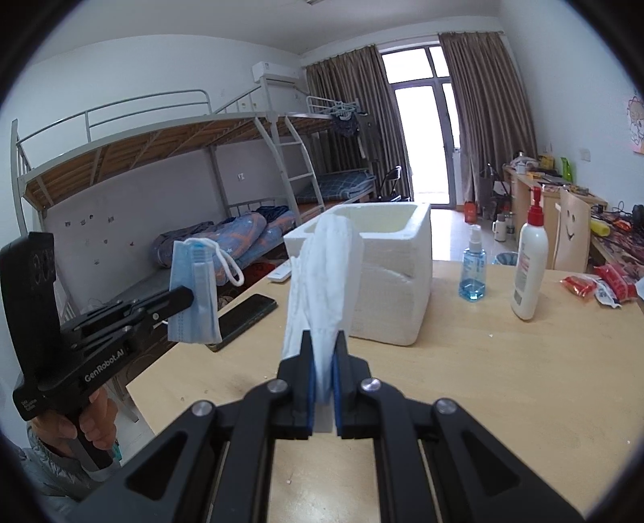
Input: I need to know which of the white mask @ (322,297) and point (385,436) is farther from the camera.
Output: the white mask @ (322,297)
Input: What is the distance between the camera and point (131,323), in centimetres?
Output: about 13.3 centimetres
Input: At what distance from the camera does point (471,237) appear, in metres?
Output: about 0.328 metres
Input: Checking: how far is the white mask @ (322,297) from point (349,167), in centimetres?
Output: about 398.1 centimetres
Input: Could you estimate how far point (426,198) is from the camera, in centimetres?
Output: about 345.3 centimetres
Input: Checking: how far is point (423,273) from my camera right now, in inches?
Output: about 12.4 inches
